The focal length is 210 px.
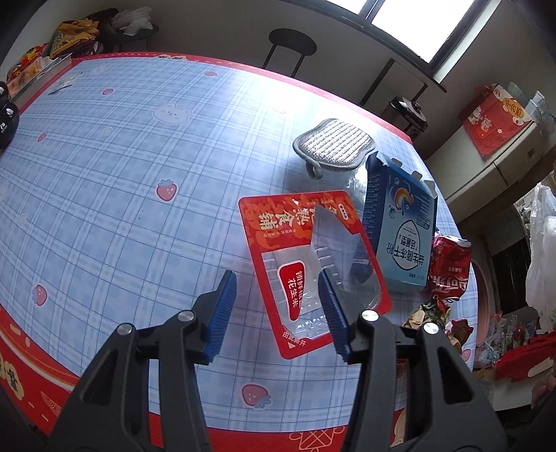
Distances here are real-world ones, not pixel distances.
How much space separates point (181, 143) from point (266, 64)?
3.107 feet

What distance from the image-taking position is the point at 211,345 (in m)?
0.06

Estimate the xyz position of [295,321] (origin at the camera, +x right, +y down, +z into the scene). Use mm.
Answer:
(14, 79, 160)

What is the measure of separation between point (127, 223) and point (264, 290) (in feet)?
0.53

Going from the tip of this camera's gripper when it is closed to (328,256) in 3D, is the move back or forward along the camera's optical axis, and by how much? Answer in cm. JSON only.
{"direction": "forward", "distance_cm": 7.5}

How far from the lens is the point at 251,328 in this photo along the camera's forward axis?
18.4cm

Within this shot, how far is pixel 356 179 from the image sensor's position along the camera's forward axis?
0.902ft

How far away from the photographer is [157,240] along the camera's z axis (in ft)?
0.63

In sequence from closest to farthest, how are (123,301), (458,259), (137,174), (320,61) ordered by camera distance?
(123,301), (137,174), (458,259), (320,61)

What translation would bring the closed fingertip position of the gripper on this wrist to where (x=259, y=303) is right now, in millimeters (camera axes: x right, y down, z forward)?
(-18, 43, 67)

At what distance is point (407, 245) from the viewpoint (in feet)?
0.76

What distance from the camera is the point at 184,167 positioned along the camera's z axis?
0.24 m

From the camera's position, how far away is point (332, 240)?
0.21 metres

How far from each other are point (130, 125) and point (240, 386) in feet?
1.19

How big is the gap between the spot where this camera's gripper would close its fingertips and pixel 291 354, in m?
0.06

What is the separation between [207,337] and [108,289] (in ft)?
0.55

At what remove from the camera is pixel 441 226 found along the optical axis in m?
0.35

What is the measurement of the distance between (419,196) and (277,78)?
1.333 ft

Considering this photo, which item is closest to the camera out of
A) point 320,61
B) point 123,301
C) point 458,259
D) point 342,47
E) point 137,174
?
point 123,301

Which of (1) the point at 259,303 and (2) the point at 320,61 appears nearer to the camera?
(1) the point at 259,303

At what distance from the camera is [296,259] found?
0.18 m

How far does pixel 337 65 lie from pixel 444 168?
113.0 centimetres

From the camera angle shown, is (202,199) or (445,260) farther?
(445,260)

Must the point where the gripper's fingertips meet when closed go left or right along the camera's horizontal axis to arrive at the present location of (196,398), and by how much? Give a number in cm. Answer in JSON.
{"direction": "left", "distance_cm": 2.1}

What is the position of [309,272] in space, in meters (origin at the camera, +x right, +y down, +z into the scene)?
(0.027, 0.044, 0.185)

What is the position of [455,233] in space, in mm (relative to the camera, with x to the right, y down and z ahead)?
(372, 22, 334)

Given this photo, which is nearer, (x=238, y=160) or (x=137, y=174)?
(x=137, y=174)
